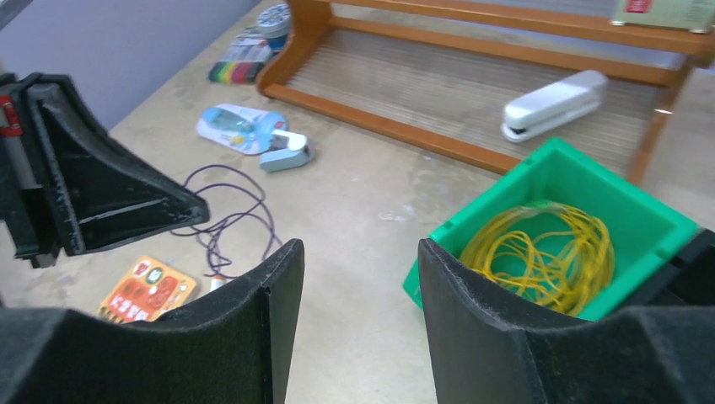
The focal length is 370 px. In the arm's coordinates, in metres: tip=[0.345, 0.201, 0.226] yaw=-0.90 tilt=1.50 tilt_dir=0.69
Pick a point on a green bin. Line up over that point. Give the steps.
Green bin: pixel (506, 198)
Going straight down, the gripper lands at: (425, 360)
Offset right in the image ≈ 0.088 m
Offset up in the image ≈ 0.110 m
Image right, in the arm's axes = (cos(yaw), sin(yaw)) = (cos(-0.90), sin(-0.90)) = (0.622, -0.783)
Image up, in the arm's axes = (-sin(yaw), cos(yaw)) = (0.783, 0.622)
Move = offset right × image right + offset up × image up = 0.088 × (0.622, -0.783) + 0.110 × (0.783, 0.622) = (0.141, 0.000) m
Goal = tip + move = (0.345, 0.201) + (0.141, 0.000) = (0.486, 0.201) m
Length of the move = √(0.141² + 0.000²) = 0.141 m
Lined up to begin with (within 0.02 m)? 0.141 ≥ 0.02, so no
